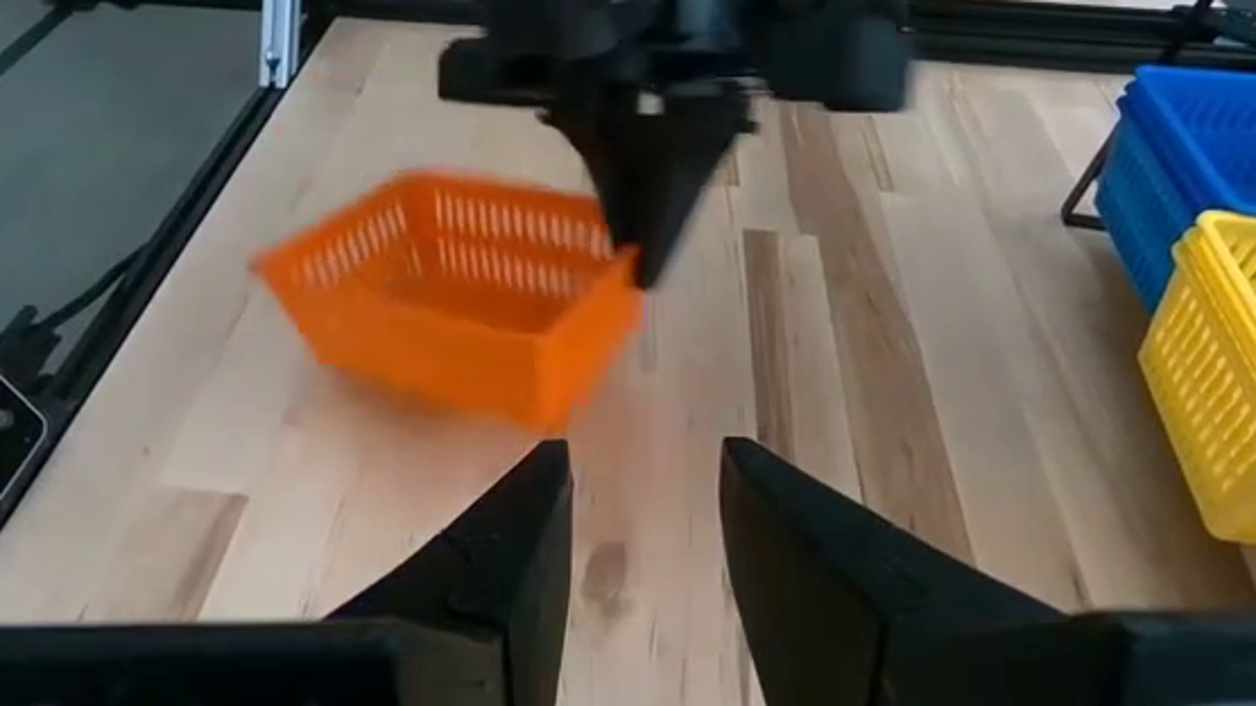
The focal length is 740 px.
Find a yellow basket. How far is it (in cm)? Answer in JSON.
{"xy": [1216, 360], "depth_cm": 26.8}
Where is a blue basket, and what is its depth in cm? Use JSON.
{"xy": [1216, 114], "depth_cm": 34.9}
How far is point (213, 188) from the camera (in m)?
0.444
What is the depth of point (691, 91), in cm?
27.1
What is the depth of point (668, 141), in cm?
27.8
